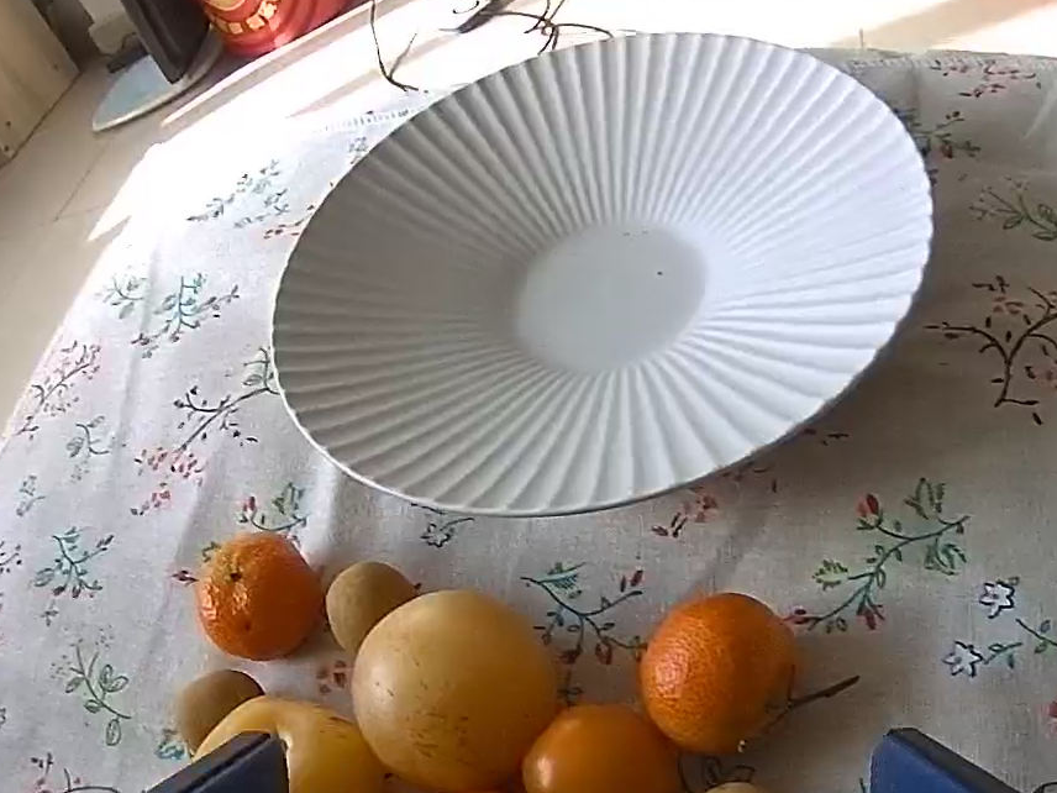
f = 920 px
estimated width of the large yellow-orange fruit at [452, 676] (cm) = 5
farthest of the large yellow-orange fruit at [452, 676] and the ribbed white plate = ribbed white plate
